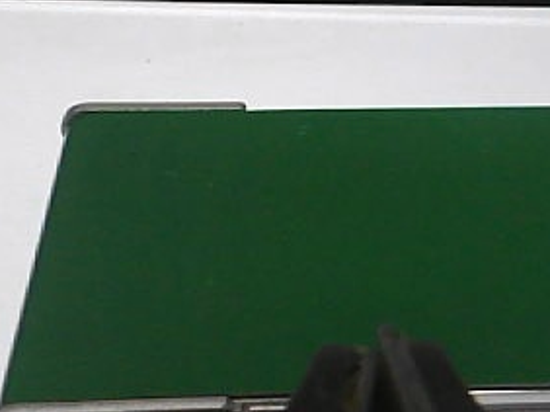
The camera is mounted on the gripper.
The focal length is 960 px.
the point at (301, 122) range from camera (m):
0.43
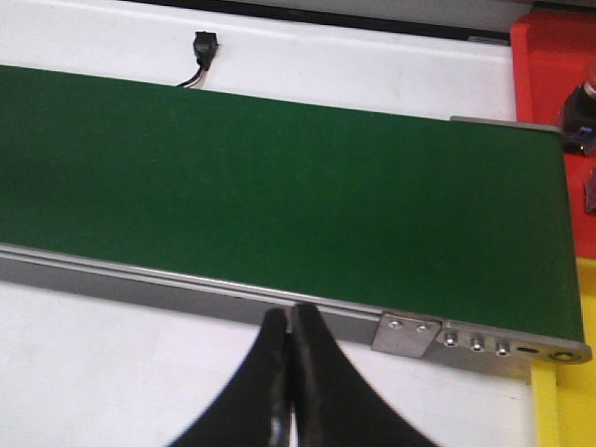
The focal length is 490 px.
the point at (351, 224) range from camera (m):
0.32
